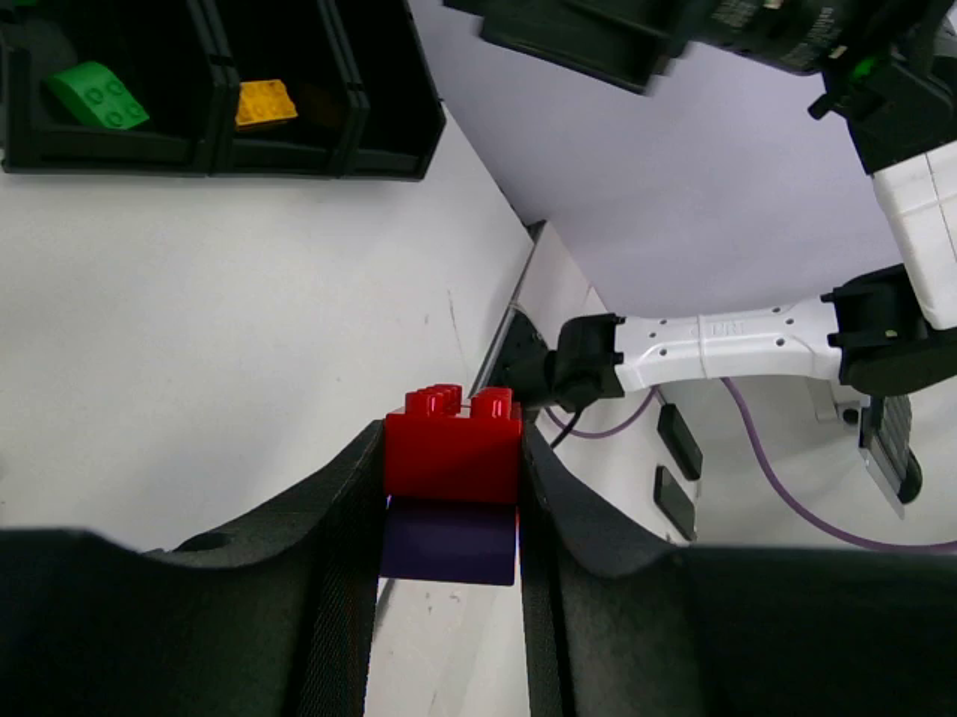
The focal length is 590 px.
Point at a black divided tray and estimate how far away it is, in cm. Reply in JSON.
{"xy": [347, 59], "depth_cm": 47.5}
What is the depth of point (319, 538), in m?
0.080
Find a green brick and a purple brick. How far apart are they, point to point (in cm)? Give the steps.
Green brick: pixel (87, 88), depth ≈ 36.2 cm
Purple brick: pixel (440, 541), depth ≈ 12.9 cm
Gap across the image ≈ 31.6 cm
Depth gap = 36.2 − 12.9 = 23.3 cm
Distance = √(gap across the image² + depth gap²) = √(31.6² + 23.3²) = 39.3 cm
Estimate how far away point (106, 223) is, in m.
0.376
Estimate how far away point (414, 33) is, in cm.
56.3
